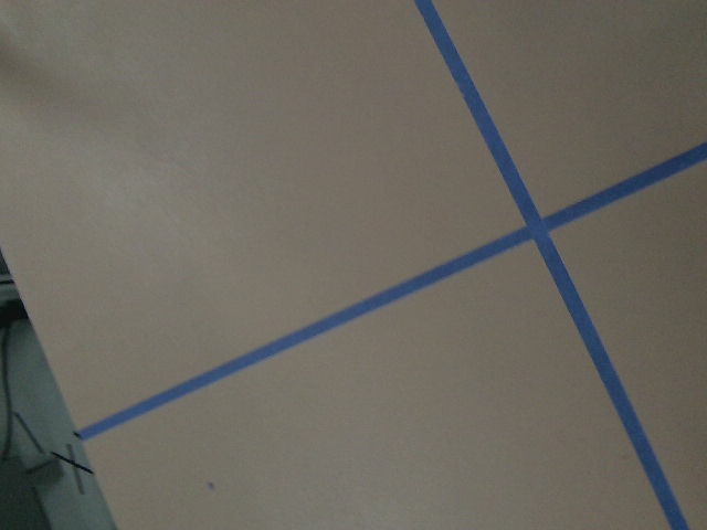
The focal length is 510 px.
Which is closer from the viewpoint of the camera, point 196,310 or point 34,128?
point 196,310

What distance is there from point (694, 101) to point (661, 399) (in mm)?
188

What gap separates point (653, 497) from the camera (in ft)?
1.09

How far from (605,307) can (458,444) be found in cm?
13.8

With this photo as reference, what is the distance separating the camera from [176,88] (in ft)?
1.37

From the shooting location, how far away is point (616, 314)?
33.3cm

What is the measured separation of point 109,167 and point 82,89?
0.07m

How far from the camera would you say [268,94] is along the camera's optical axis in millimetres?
394

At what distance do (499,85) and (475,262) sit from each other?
120 millimetres

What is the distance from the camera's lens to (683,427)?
1.069 ft

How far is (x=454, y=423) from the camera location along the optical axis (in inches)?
14.46

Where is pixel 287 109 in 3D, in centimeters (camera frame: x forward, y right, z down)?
(39.0, -5.0, -12.0)

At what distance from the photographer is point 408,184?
0.37 meters

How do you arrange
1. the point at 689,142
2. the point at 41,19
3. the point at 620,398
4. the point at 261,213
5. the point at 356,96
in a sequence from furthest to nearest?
the point at 41,19 > the point at 261,213 > the point at 356,96 > the point at 620,398 > the point at 689,142

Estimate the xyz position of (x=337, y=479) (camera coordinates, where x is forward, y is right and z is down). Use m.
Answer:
(0.396, -0.013, 0.163)

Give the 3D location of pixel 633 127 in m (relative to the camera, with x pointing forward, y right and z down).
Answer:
(0.324, 0.176, -0.089)

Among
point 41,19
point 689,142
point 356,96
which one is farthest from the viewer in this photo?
point 41,19

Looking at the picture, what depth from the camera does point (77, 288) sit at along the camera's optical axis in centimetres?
45.6

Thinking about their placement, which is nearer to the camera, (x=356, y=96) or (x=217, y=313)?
(x=356, y=96)

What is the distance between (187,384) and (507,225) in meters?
0.29

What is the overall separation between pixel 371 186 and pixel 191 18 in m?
0.20

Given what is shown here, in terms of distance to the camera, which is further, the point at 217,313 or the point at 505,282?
the point at 217,313

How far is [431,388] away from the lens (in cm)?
37.1
